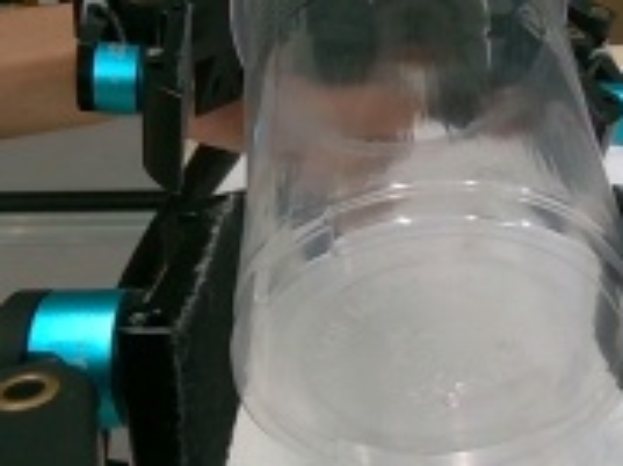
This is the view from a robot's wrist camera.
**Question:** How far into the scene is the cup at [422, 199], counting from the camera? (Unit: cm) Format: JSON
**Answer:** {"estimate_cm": 7.6}

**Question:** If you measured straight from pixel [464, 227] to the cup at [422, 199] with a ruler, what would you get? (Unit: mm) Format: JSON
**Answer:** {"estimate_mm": 5}

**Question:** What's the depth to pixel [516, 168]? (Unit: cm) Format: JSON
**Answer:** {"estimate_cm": 8.0}

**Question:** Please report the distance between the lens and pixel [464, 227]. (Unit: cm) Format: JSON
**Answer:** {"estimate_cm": 7.5}

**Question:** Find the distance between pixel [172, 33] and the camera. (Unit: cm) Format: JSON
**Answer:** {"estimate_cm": 16.5}

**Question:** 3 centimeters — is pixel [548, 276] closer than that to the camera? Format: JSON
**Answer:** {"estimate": false}

